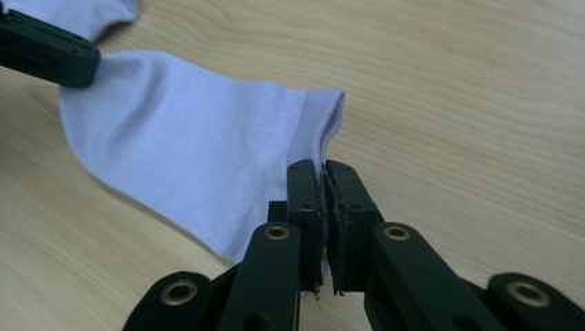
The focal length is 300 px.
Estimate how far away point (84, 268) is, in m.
0.155
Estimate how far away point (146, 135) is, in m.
0.175
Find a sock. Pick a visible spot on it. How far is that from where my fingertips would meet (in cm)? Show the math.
Where the fingertips would meet: at (315, 182), depth ≈ 11.2 cm
Sock: at (188, 135), depth ≈ 17.1 cm
Ahead = object depth - fingertip depth = 17.1 - 11.2 = 5.9 cm
Right of the fingertips ≈ -6.8 cm
Down from the fingertips ≈ -2.3 cm
Distance = √(ahead² + right² + down²) = √(5.9² + (-6.8)² + (-2.3)²) = 9.3 cm
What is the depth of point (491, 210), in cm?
14.8
